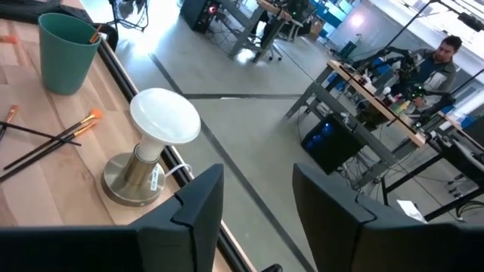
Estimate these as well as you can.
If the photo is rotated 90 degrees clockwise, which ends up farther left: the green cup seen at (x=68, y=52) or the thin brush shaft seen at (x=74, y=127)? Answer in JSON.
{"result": "the thin brush shaft"}

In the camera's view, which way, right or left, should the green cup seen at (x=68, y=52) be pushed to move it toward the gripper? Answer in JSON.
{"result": "right"}

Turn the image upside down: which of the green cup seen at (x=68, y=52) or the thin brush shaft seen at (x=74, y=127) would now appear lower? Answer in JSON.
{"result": "the green cup"}

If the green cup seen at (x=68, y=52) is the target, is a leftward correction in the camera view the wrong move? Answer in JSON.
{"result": "no"}

